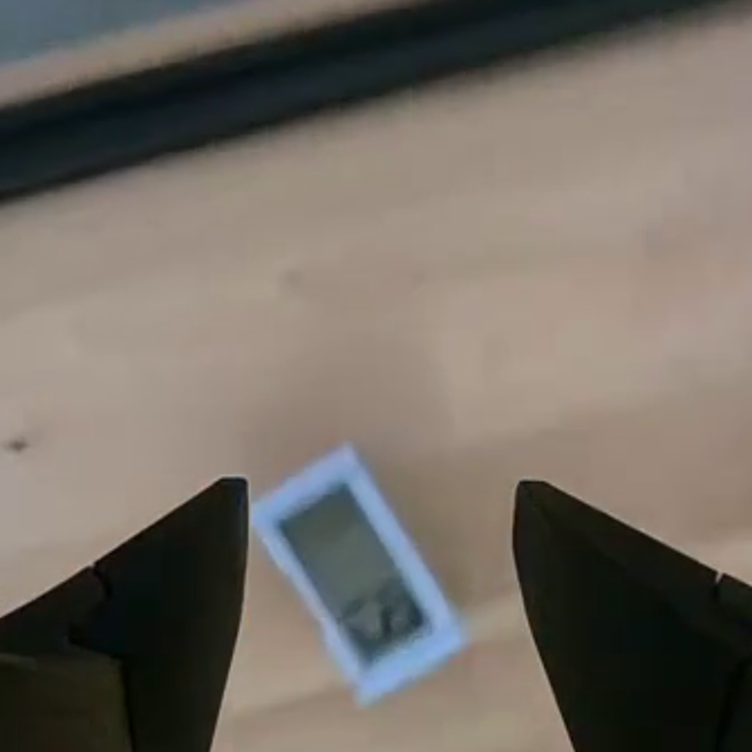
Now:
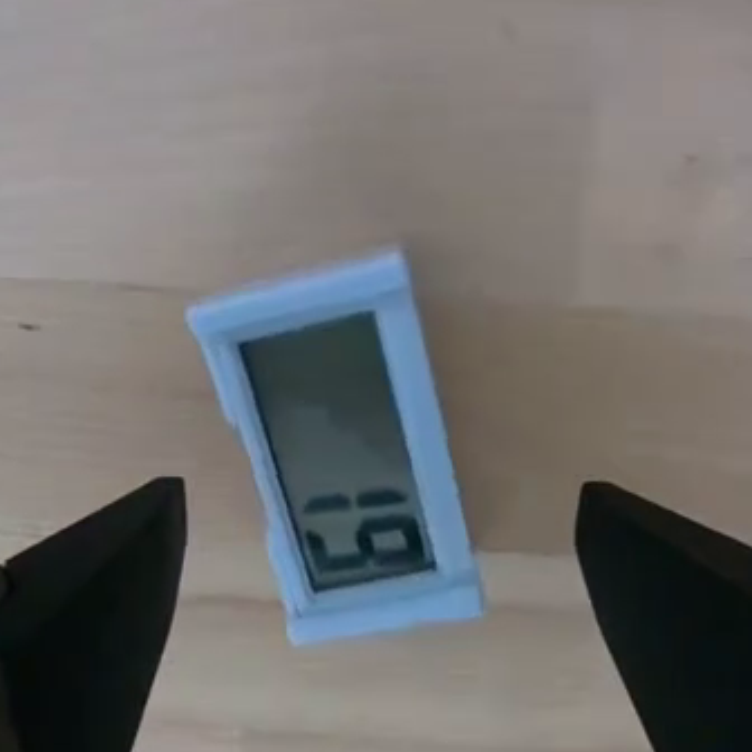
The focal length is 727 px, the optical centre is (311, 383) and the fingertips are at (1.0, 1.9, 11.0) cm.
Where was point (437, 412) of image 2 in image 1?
[401, 531]
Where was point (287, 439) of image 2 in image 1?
[320, 570]
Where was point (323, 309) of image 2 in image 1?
[317, 489]
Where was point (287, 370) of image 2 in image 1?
[309, 528]
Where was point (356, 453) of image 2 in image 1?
[362, 567]
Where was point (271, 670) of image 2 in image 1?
[352, 737]
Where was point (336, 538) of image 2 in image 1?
[368, 625]
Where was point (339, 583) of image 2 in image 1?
[374, 651]
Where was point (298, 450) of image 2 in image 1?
[329, 575]
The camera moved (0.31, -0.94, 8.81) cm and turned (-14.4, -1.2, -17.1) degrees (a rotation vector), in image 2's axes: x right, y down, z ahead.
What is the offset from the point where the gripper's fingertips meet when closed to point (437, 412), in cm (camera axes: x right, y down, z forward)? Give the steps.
Match in image 1: (401, 531)
Lens distortion: small
Without the rotation = (401, 531) rotated by (14.4, 1.2, 17.1) degrees = (394, 371)
Disparity in x = 394 - 437 = -43 px
Pixels from centre = 394 - 311 = 83 px
Depth = (focal length · move right - pixels from centre · move ahead) / disparity = (727 · 0.31 - 83 · 8.81) / (-43) = (225.37 - 731.23) / (-43) = -505.86 / (-43) = 11.8 cm
Right of the camera = (x - centre x) · depth / focal length = (437 - 311) · 11.8 / 727 = 2.0 cm
Down from the camera = (y - centre y) · depth / focal length = (412 - 383) · 11.8 / 727 = 0.5 cm
From the fingertips = (right, down, depth) - fingertips = (2.0, 0.5, 11.8) - (1.0, 1.9, 11.0) = (1.0, -1.4, 0.8) cm
Would the fingertips close on that exact spot? maybe
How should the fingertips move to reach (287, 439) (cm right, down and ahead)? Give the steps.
Match in image 1: (320, 570)
Lens distortion: small
Without the rotation = (320, 570) rotated by (14.4, 1.2, 17.1) degrees = (308, 383)
Disparity in y = 383 - 439 = -56 px
Pixels from centre = 383 - 383 = 0 px
Depth = (focal length · move down - pixels from centre · move ahead) / disparity = (727 · (-0.94) - 0 · 8.81) / (-56) = (-683.38 - 0) / (-56) = -683.38 / (-56) = 12.2 cm
Right of the camera = (x - centre x) · depth / focal length = (287 - 311) · 12.2 / 727 = -0.4 cm
Down from the camera = (y - centre y) · depth / focal length = (439 - 383) · 12.2 / 727 = 0.9 cm
From the fingertips = (right, down, depth) - fingertips = (-0.4, 0.9, 12.2) - (1.0, 1.9, 11.0) = (-1.4, -1.0, 1.2) cm
Would the fingertips close on that exact spot? maybe
